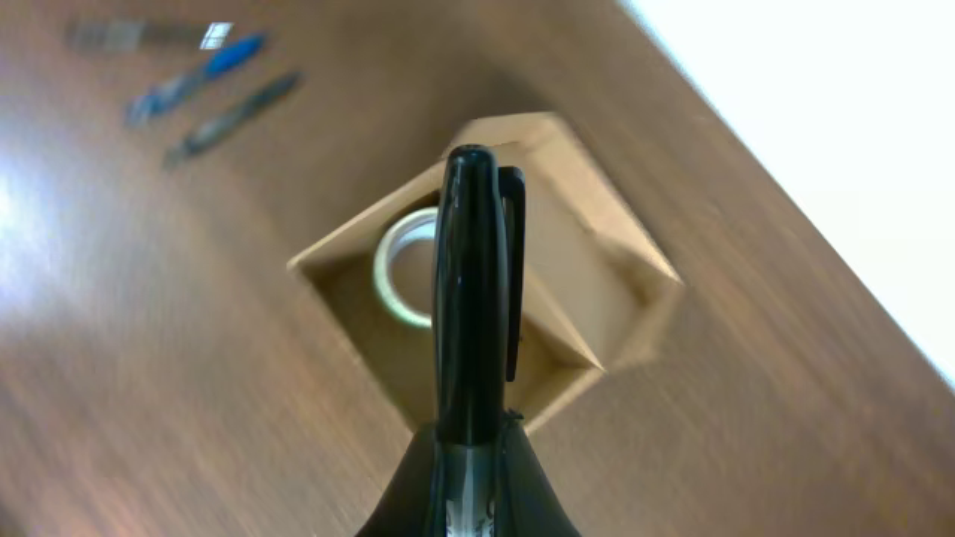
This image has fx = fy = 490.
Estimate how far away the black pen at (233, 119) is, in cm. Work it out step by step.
Physical size ≈ 14.0 cm
Opposite edges: (165, 161), (298, 79)
Size in the image = sqrt((298 - 165)^2 + (161 - 79)^2) = 156 px
Distance = focal length * physical size / size in the image = 490 * 14.0 / 156 = 44.0 cm
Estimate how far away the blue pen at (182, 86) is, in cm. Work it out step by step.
Physical size ≈ 13.9 cm
Opposite edges: (127, 118), (262, 42)
Size in the image = sqrt((262 - 127)^2 + (118 - 42)^2) = 155 px
Distance = focal length * physical size / size in the image = 490 * 13.9 / 155 = 43.9 cm
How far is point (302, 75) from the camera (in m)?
0.455
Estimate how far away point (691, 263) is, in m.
0.473
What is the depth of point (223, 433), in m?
0.398
